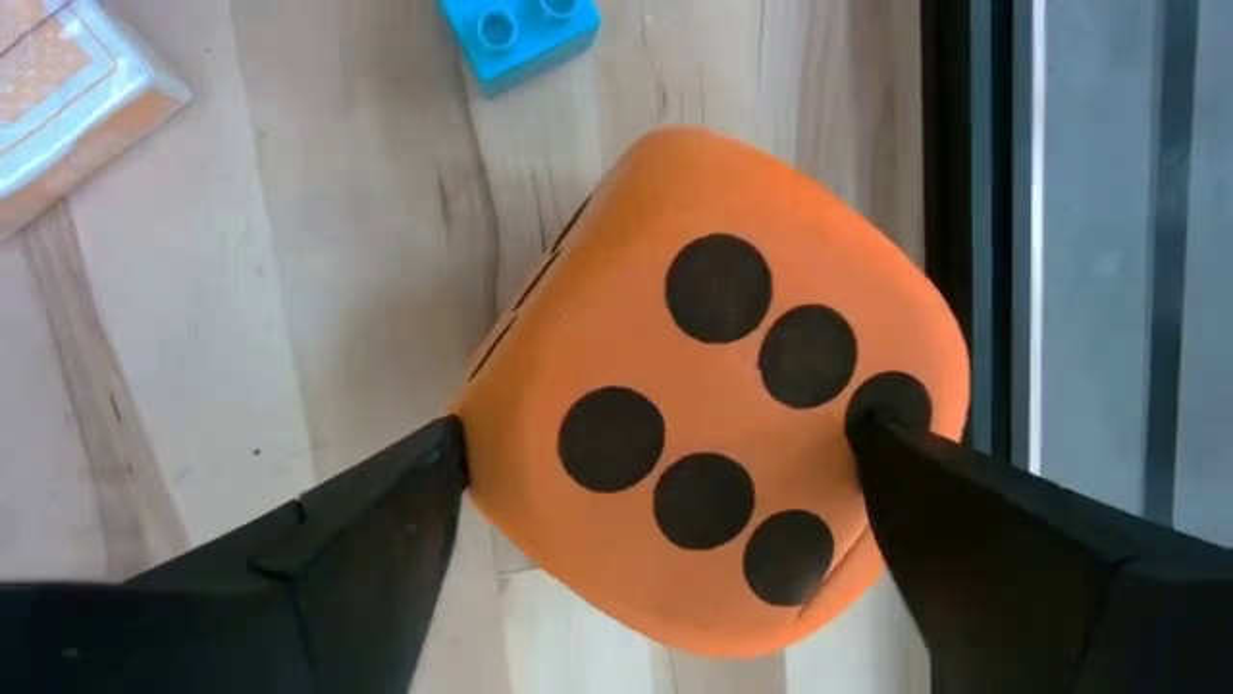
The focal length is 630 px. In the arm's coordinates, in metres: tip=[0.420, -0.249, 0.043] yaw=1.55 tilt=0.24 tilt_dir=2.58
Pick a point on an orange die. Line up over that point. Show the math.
Orange die: at (717, 398)
Going straight down, the gripper lands at: (673, 450)
Error right in the image ~ 0.005 m
Error up in the image ~ 0.012 m
Image right, in the arm's axes = (cos(yaw), sin(yaw)) = (cos(1.55), sin(1.55)) = (0.021, 1.000)
Image up, in the arm's axes = (-sin(yaw), cos(yaw)) = (-1.000, 0.021)
Move = error right * image right + error up * image up = 0.005 * (0.021, 1.000) + 0.012 * (-1.000, 0.021) = (-0.012, 0.005) m
New position = tip + move = (0.420, -0.249) + (-0.012, 0.005) = (0.408, -0.244) m
Distance to move = sqrt((-0.012)**2 + 0.005**2) = 0.013 m
Lined up to begin with (within 0.02 m)? 0.013 < 0.02, so yes
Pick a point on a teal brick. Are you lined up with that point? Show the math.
Teal brick: at (523, 33)
Going straight down, the gripper lands at: (673, 450)
Error right in the image ~ -0.025 m
Error up in the image ~ 0.078 m
Image right, in the arm's axes = (cos(yaw), sin(yaw)) = (cos(1.55), sin(1.55)) = (0.021, 1.000)
Image up, in the arm's axes = (-sin(yaw), cos(yaw)) = (-1.000, 0.021)
Move = error right * image right + error up * image up = -0.025 * (0.021, 1.000) + 0.078 * (-1.000, 0.021) = (-0.079, -0.023) m
New position = tip + move = (0.420, -0.249) + (-0.079, -0.023) = (0.341, -0.272) m
Distance to move = sqrt((-0.079)**2 + (-0.023)**2) = 0.082 m
Lined up (within 0.02 m)? 0.082 >= 0.02, so no
